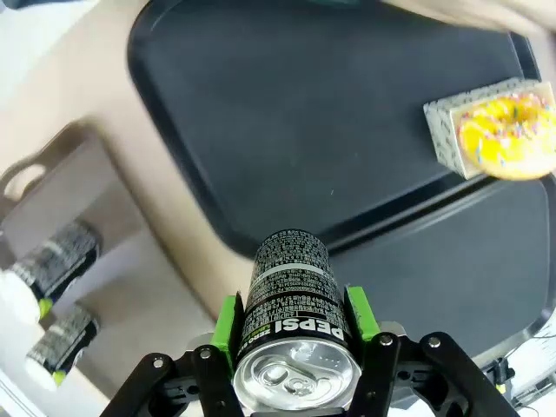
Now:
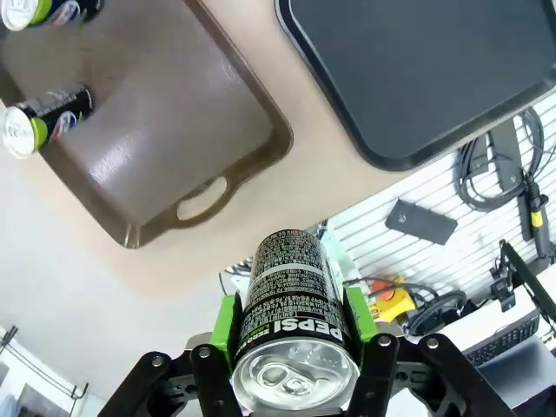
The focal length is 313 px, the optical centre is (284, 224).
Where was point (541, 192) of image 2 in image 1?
[511, 364]
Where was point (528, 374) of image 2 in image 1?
out of view
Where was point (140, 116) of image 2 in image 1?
[143, 345]
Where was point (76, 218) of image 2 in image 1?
[83, 377]
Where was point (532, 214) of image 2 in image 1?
[497, 385]
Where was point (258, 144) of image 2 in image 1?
hidden
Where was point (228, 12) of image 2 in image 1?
[224, 294]
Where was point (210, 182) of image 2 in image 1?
hidden
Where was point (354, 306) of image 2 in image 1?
on the gripper
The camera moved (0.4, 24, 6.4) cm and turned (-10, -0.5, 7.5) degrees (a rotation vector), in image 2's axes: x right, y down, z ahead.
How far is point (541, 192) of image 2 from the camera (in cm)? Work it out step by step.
Same point in image 1: (511, 364)
Lens distortion: too large to triangulate
Depth by eye ≈ 55.4 cm
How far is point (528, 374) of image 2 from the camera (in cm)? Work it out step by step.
Same point in image 1: out of view, so can't triangulate
Depth by eye ≈ 67.4 cm
